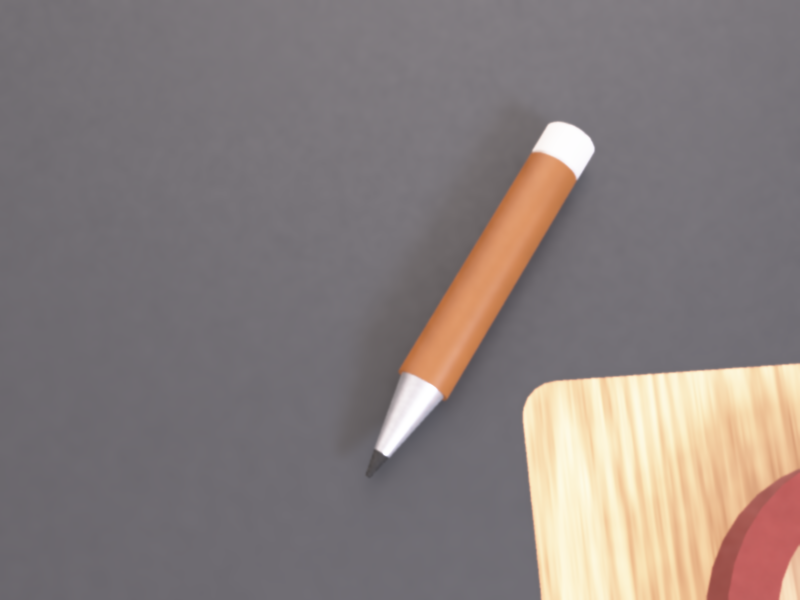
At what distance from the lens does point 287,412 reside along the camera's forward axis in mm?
362

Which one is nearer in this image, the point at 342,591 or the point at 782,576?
the point at 782,576

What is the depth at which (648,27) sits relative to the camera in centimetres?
40.0

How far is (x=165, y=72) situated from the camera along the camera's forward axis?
394 mm

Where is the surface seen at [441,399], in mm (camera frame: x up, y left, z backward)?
(-31, -13, -355)

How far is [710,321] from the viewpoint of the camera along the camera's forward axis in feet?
1.217

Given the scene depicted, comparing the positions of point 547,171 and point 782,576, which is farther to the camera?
point 547,171

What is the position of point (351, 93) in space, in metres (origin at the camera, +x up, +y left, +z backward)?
(0.071, 0.017, -0.393)

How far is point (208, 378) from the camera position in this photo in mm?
365

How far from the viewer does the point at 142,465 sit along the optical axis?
1.173ft

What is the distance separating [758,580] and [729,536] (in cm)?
2.3

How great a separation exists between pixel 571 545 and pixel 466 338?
0.232 feet

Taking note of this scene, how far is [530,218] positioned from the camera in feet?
1.189

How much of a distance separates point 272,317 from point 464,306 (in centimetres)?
6.3

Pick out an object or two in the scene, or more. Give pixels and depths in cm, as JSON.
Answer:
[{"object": "marker", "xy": [483, 283], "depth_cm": 35.6}]

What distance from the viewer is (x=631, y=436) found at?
0.360m

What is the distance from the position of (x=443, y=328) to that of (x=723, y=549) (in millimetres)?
107
